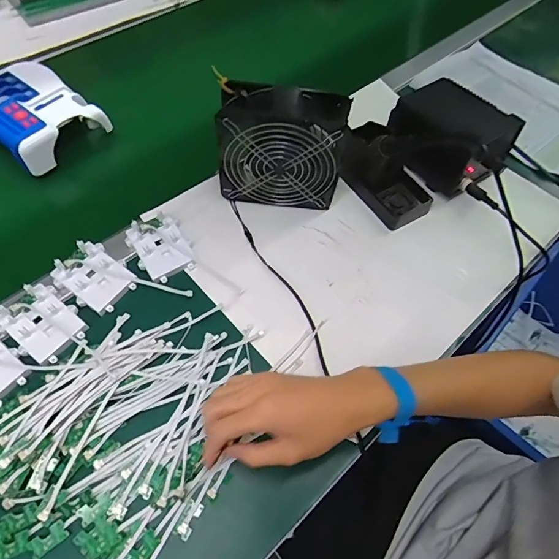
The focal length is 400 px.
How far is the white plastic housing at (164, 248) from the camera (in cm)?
51.4
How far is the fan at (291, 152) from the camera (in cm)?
51.6
